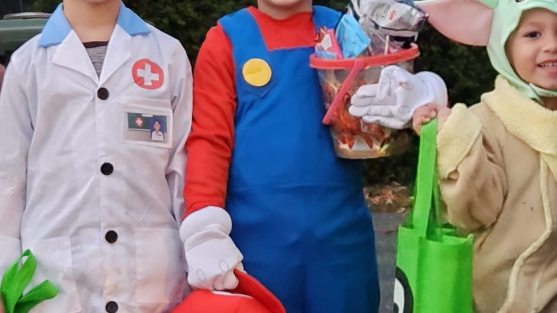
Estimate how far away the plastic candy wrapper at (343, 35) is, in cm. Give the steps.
Opposite edges: (316, 44), (370, 44)
Actual size ≈ 12.3 cm
Apparent size = 370 - 316 = 54 px
Focal length ≈ 1250 px
Depth = focal length × actual size / apparent size = 1250 × 12.3 / 54 = 284.7 cm
